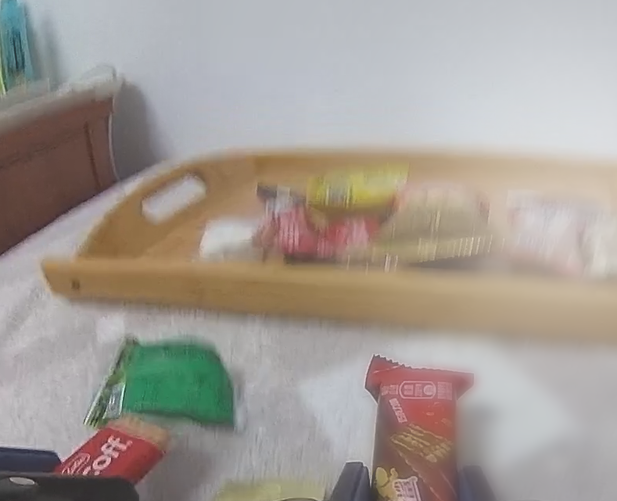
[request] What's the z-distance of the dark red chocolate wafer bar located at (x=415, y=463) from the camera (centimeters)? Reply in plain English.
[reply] Around 13.8 centimetres.
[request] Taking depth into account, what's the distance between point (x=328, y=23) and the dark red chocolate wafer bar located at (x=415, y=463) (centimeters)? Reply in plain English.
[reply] It comes to 65.3 centimetres.
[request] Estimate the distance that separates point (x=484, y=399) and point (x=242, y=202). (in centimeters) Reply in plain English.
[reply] Around 28.6 centimetres, point to point.
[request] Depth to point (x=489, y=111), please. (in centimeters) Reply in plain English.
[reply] Roughly 67.1 centimetres from the viewpoint.
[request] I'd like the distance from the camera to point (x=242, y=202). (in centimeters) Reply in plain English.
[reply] Its depth is about 45.6 centimetres.
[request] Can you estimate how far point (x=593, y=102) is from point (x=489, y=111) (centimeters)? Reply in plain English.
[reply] Straight line: 12.7 centimetres.
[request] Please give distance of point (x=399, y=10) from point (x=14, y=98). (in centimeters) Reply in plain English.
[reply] 47.2 centimetres or so.
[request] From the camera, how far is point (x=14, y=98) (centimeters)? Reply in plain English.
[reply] Approximately 63.0 centimetres.
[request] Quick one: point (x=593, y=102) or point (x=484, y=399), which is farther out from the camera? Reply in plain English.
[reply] My answer is point (x=593, y=102).
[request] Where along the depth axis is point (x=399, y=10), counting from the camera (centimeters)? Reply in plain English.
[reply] It's roughly 65.9 centimetres from the lens.
